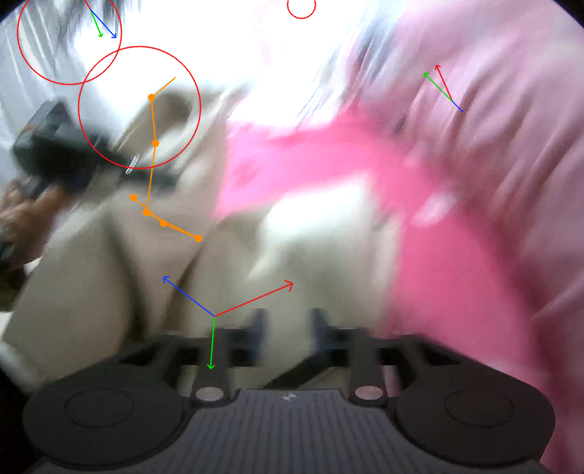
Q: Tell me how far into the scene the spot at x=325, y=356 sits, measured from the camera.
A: 0.086 m
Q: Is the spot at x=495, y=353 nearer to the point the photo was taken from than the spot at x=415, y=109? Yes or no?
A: Yes
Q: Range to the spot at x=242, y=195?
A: 0.464 m
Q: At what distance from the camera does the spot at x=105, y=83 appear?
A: 1.211 m
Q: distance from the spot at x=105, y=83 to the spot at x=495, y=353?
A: 2.053 m
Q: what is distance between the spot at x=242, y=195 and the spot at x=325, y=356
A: 0.410 m
